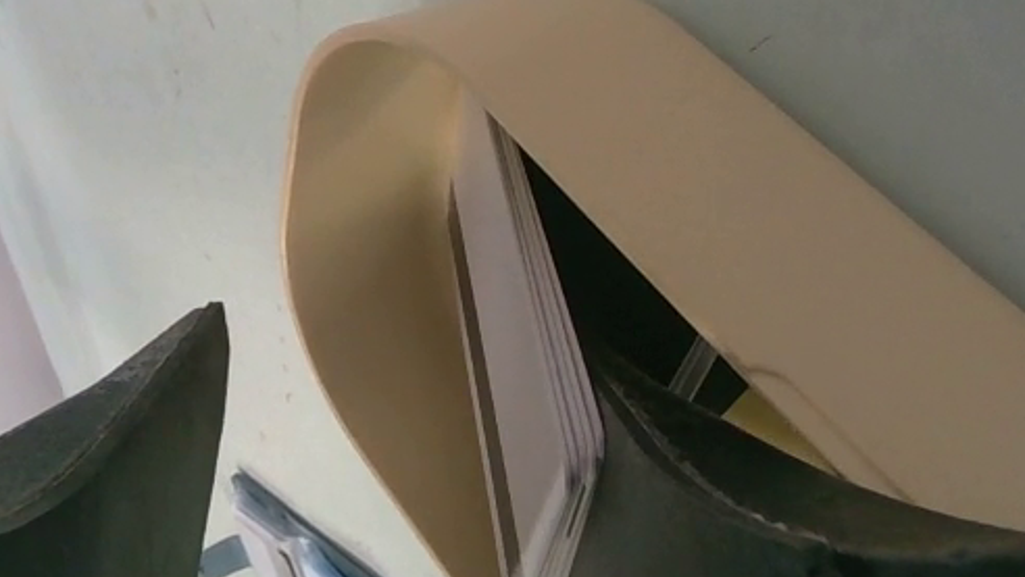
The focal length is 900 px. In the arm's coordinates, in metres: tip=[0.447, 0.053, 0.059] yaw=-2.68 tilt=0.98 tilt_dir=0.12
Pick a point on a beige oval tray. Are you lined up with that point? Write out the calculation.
Beige oval tray: pixel (940, 398)
Spot straight below the gripper: (577, 230)
Error right in the picture ≈ 0.073 m
Error up in the picture ≈ 0.033 m (measured in the arm's xy plane; from this camera angle, the point appears below the landing spot)
Picture right, in the arm's axes = (cos(yaw), sin(yaw)) = (cos(-2.68), sin(-2.68)) = (-0.895, -0.445)
Picture up, in the arm's axes = (-sin(yaw), cos(yaw)) = (0.445, -0.895)
Move = error right · picture right + error up · picture up = 0.073 · (-0.895, -0.445) + 0.033 · (0.445, -0.895) = (-0.051, -0.062) m
Target = tip + move = (0.447, 0.053) + (-0.051, -0.062) = (0.396, -0.009) m
Length of the move = √((-0.051)² + (-0.062)²) = 0.080 m
Lined up (within 0.02 m)? 0.080 ≥ 0.02, so no
